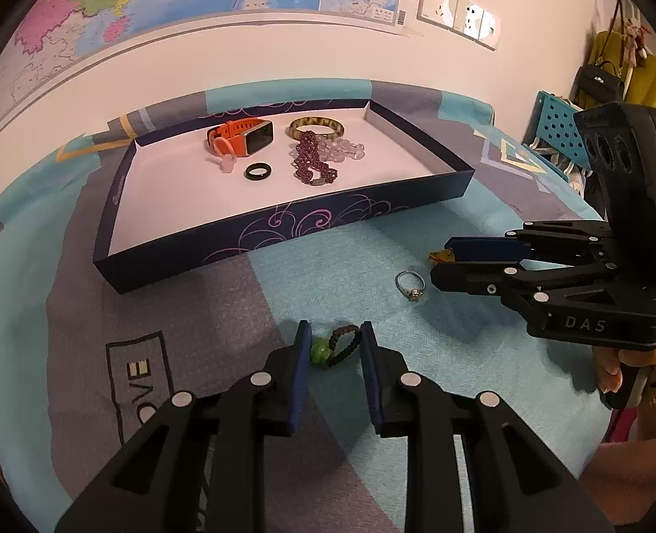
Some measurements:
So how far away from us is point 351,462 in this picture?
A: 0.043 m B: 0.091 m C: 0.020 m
B

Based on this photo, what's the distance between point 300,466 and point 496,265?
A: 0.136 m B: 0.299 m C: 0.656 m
A

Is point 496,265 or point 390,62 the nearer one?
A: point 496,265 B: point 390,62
A

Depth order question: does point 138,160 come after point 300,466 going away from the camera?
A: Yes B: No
A

